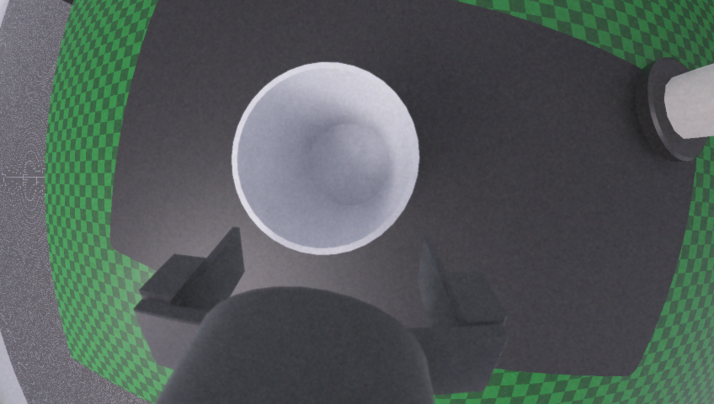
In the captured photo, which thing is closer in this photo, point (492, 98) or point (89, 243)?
point (492, 98)

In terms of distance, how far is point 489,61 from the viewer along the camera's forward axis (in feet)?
0.660

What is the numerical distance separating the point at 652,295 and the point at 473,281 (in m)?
0.254

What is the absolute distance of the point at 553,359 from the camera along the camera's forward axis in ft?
0.680

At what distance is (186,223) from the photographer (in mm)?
245

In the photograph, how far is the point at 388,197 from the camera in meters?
0.171

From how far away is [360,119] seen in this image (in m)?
0.202

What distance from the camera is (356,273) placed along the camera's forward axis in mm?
226

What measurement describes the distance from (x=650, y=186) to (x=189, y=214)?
0.391 metres

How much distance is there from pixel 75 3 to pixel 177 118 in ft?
1.070

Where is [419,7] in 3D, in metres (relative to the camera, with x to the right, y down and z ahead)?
(0.047, -0.146, 0.205)

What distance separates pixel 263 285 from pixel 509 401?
23.3 cm

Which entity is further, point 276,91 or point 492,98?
point 492,98

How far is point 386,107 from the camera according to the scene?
150 mm

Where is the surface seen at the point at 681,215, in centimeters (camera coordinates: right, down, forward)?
(29.1, 1.2, 18.0)

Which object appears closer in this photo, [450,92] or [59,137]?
[450,92]

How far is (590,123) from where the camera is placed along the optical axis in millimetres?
192
